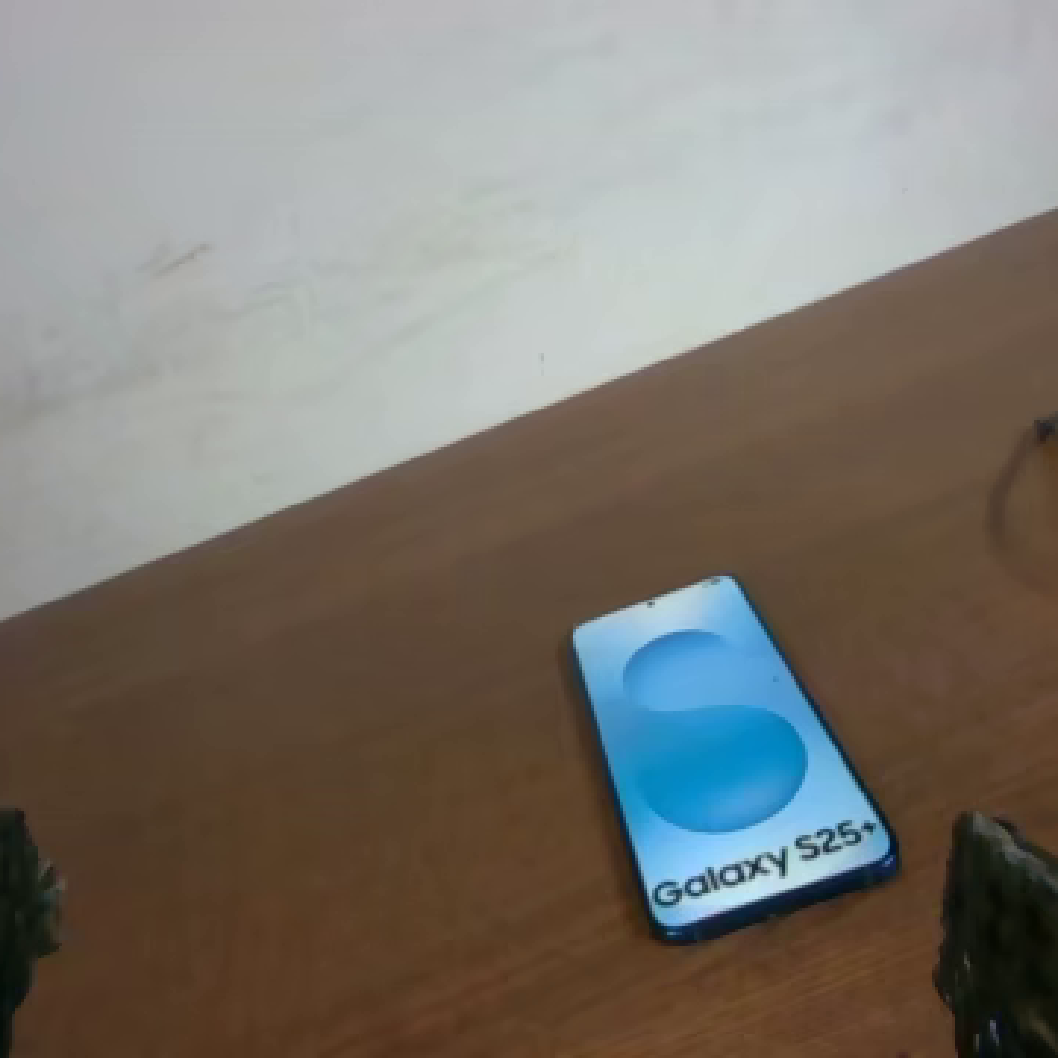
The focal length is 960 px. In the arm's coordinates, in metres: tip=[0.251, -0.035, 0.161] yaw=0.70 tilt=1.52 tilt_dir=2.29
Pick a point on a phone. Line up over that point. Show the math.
Phone: pixel (759, 836)
Going straight down, the gripper lands: below the picture
Error right in the picture ≈ 0.024 m
Error up in the picture ≈ 0.142 m
Picture right, in the arm's axes = (cos(yaw), sin(yaw)) = (cos(0.70), sin(0.70)) = (0.765, 0.644)
Picture up, in the arm's axes = (-sin(yaw), cos(yaw)) = (-0.644, 0.765)
Move = error right × picture right + error up × picture up = 0.024 × (0.765, 0.644) + 0.142 × (-0.644, 0.765) = (-0.073, 0.124) m
New position = tip + move = (0.251, -0.035) + (-0.073, 0.124) = (0.178, 0.089) m
Length of the move = √((-0.073)² + 0.124²) = 0.144 m
Lined up to begin with (within 0.02 m)? 0.144 ≥ 0.02, so no
